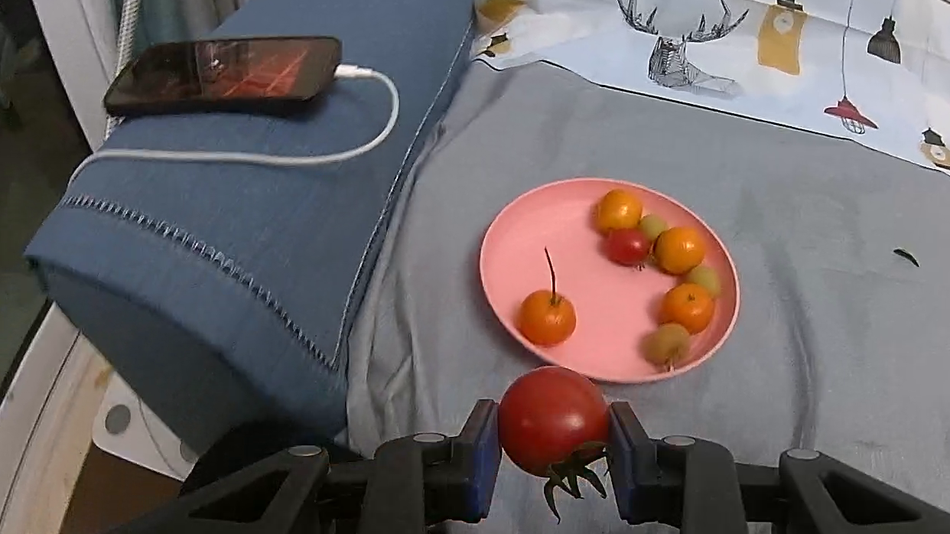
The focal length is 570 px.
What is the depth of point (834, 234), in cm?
51.2
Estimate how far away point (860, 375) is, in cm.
40.2
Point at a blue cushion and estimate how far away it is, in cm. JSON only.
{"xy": [216, 284], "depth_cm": 24.1}
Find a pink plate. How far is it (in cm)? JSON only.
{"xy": [616, 301], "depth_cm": 43.0}
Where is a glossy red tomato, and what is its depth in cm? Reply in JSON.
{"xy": [552, 408], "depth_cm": 13.7}
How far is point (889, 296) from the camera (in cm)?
46.4
